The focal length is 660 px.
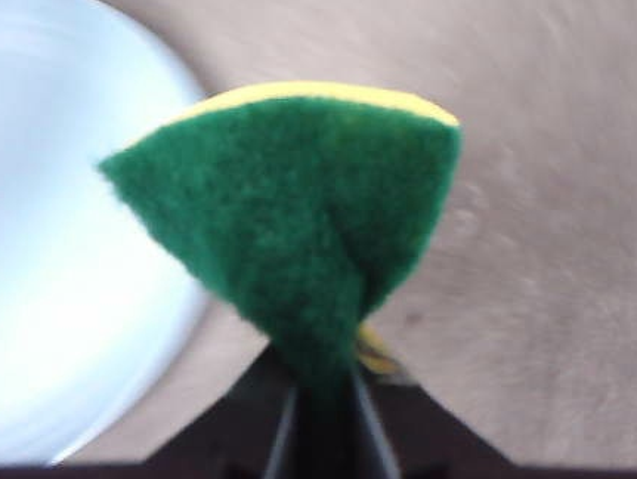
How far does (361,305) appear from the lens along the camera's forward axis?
0.111m

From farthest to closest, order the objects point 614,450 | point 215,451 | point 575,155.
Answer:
point 575,155
point 614,450
point 215,451

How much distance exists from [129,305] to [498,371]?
0.142 meters

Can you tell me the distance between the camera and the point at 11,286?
253 millimetres

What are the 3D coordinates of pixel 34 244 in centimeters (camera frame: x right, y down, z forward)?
(-10.9, 0.2, 25.7)

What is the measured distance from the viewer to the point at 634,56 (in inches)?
11.53

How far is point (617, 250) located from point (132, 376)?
0.196 metres

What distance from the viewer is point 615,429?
0.253 m

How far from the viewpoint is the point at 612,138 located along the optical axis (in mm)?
283

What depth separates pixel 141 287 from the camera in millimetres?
253

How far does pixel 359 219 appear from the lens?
0.105 meters

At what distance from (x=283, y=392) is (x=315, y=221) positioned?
0.026 meters

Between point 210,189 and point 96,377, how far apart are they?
168mm

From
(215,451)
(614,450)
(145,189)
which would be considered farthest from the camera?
(614,450)

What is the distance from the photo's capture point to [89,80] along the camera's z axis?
27.2 cm

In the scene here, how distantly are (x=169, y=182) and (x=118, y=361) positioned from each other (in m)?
0.162

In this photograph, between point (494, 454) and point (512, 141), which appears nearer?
point (494, 454)

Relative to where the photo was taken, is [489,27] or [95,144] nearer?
[95,144]

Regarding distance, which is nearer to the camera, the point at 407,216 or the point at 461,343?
the point at 407,216

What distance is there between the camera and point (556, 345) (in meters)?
0.260

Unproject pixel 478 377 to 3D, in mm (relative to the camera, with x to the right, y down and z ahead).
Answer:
(61, 52, 256)

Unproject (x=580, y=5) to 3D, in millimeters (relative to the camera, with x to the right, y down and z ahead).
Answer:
(119, -107, 299)
